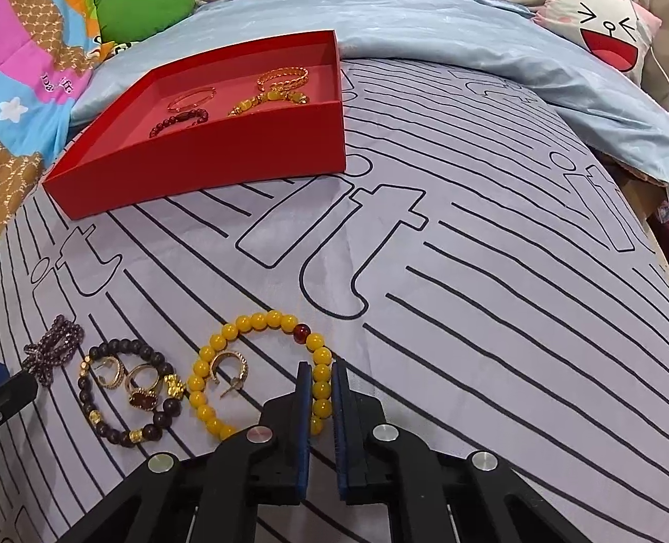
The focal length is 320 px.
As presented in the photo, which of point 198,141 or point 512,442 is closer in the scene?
point 512,442

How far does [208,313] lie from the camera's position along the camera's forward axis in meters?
0.148

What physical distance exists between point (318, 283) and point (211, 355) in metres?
0.061

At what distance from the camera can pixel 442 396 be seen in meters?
0.117

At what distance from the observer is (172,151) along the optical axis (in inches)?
6.73

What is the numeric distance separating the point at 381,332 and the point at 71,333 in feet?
0.598

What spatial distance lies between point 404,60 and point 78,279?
41.6 centimetres

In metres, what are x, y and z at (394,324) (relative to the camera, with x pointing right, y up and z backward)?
(0.027, -0.023, -0.138)

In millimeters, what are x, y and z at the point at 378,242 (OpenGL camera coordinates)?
(23, 15, -164)

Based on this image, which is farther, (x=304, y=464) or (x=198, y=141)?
(x=198, y=141)

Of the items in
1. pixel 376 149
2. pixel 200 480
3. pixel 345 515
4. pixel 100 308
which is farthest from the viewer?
pixel 376 149

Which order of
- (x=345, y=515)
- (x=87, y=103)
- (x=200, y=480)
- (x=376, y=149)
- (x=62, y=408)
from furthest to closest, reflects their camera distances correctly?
(x=87, y=103) → (x=376, y=149) → (x=62, y=408) → (x=345, y=515) → (x=200, y=480)

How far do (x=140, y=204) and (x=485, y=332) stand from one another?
237 millimetres

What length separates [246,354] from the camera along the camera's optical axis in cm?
13.5

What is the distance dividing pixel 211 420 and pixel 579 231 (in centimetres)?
23.1

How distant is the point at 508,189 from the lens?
0.183m

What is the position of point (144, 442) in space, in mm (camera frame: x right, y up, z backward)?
(-87, -77, -112)

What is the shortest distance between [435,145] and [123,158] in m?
0.217

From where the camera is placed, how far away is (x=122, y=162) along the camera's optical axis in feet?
0.559

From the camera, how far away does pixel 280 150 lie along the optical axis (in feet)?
0.588

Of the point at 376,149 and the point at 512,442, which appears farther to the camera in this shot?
the point at 376,149

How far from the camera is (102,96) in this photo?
337 mm

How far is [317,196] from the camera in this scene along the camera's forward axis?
0.188 m
